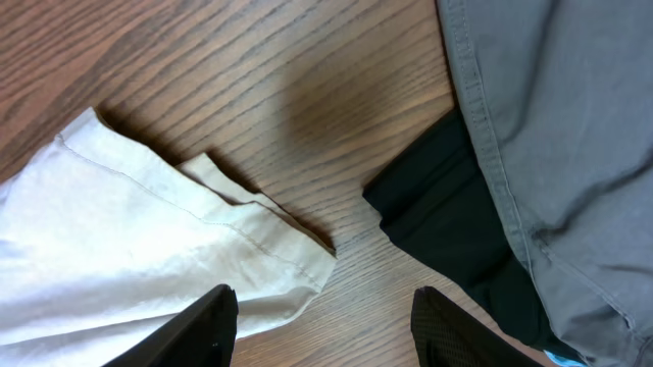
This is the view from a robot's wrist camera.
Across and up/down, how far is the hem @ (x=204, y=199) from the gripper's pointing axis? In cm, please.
Left: 8.7 cm / down: 3.9 cm
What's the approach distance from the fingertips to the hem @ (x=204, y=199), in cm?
~14.0 cm
